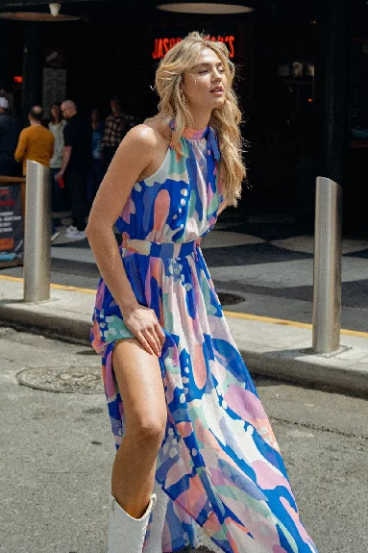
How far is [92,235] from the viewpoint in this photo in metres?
3.10

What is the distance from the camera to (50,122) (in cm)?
1649

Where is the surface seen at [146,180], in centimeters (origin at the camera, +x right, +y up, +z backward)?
(-12, 30, -312)

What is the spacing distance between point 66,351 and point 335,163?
6.28 metres

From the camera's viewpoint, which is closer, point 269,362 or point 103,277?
point 103,277

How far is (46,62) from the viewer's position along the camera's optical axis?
59.0ft

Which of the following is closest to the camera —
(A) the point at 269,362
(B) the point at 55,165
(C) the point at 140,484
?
(C) the point at 140,484

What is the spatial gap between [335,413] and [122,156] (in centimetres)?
302

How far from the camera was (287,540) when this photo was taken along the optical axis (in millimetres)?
3157

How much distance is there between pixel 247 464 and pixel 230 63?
1331 millimetres

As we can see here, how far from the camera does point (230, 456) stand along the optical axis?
321cm

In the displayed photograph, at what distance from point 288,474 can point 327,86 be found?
8.70 metres

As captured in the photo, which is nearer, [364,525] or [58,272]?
[364,525]

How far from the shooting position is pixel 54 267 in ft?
34.3

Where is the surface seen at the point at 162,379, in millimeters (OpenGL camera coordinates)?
(-67, -326, -3163)

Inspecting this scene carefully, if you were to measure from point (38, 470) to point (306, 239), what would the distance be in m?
8.40

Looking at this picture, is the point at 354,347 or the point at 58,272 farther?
the point at 58,272

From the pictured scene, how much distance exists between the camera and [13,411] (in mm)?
5551

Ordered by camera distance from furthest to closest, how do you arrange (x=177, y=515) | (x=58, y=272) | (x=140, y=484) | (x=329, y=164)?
(x=329, y=164), (x=58, y=272), (x=177, y=515), (x=140, y=484)

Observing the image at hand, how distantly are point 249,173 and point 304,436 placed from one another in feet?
39.9

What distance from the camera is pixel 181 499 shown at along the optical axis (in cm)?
332

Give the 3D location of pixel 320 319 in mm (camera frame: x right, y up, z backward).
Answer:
(889, -282, -6491)

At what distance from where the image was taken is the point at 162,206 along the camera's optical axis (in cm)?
314
